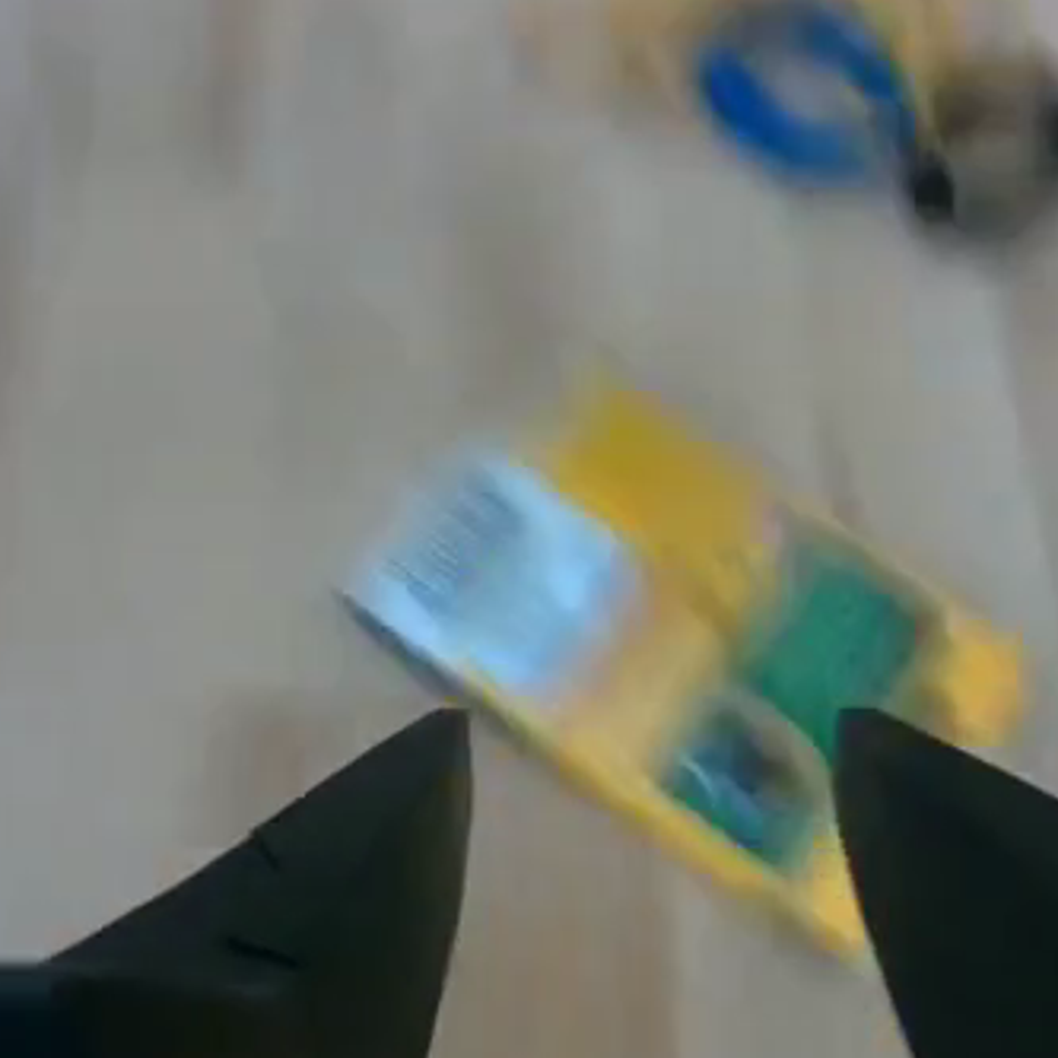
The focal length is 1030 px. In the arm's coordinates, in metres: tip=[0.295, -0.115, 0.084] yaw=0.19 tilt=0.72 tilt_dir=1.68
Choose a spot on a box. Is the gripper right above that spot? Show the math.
Box: pixel (691, 671)
Where the gripper would land: (587, 848)
Offset right in the image ≈ 0.020 m
Offset up in the image ≈ 0.034 m
Image right, in the arm's axes = (cos(yaw), sin(yaw)) = (cos(0.19), sin(0.19)) = (0.982, 0.189)
Image up, in the arm's axes = (-sin(yaw), cos(yaw)) = (-0.189, 0.982)
Move = offset right * image right + offset up * image up = 0.020 * (0.982, 0.189) + 0.034 * (-0.189, 0.982) = (0.013, 0.037) m
Goal = tip + move = (0.295, -0.115) + (0.013, 0.037) = (0.308, -0.078) m
Length of the move = sqrt(0.013^2 + 0.037^2) = 0.039 m
Lined up (within 0.02 m)? 0.039 >= 0.02, so no
